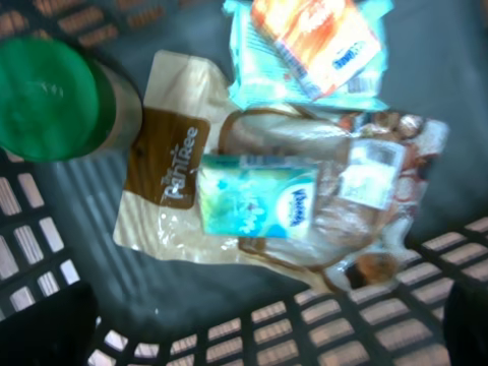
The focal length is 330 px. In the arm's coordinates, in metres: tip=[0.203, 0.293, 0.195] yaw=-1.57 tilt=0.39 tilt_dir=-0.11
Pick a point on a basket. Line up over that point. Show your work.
Basket: pixel (11, 207)
Spot straight below the gripper: (242, 222)
Offset right in the image ≈ -0.151 m
Offset up in the image ≈ 0.008 m
Image right, in the arm's axes = (cos(yaw), sin(yaw)) = (cos(-1.57), sin(-1.57)) = (0.001, -1.000)
Image up, in the arm's axes = (-sin(yaw), cos(yaw)) = (1.000, 0.001)
Move = offset right · image right + offset up · image up = -0.151 · (0.001, -1.000) + 0.008 · (1.000, 0.001) = (0.008, 0.151) m
Goal = tip + move = (0.203, 0.293) + (0.008, 0.151) = (0.211, 0.444) m
Length of the move = √(0.008² + 0.151²) = 0.151 m
Lined up to begin with (within 0.02 m)? 0.151 ≥ 0.02, so no
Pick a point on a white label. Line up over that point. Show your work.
White label: pixel (370, 174)
Spot straight below the gripper: (242, 222)
Offset right in the image ≈ 0.094 m
Offset up in the image ≈ 0.031 m
Image right, in the arm's axes = (cos(yaw), sin(yaw)) = (cos(-1.57), sin(-1.57)) = (0.001, -1.000)
Image up, in the arm's axes = (-sin(yaw), cos(yaw)) = (1.000, 0.001)
Move = offset right · image right + offset up · image up = 0.094 · (0.001, -1.000) + 0.031 · (1.000, 0.001) = (0.031, -0.094) m
Goal = tip + move = (0.203, 0.293) + (0.031, -0.094) = (0.234, 0.199) m
Length of the move = √(0.031² + (-0.094)²) = 0.099 m
Lined up to begin with (within 0.02 m)? 0.099 ≥ 0.02, so no
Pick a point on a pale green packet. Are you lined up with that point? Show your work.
Pale green packet: pixel (266, 85)
Spot straight below the gripper: (242, 222)
Offset right in the image ≈ 0.017 m
Offset up in the image ≈ 0.093 m
Image right, in the arm's axes = (cos(yaw), sin(yaw)) = (cos(-1.57), sin(-1.57)) = (0.001, -1.000)
Image up, in the arm's axes = (-sin(yaw), cos(yaw)) = (1.000, 0.001)
Move = offset right · image right + offset up · image up = 0.017 · (0.001, -1.000) + 0.093 · (1.000, 0.001) = (0.093, -0.017) m
Goal = tip + move = (0.203, 0.293) + (0.093, -0.017) = (0.296, 0.276) m
Length of the move = √(0.093² + (-0.017)²) = 0.095 m
Lined up (within 0.02 m)? 0.095 ≥ 0.02, so no
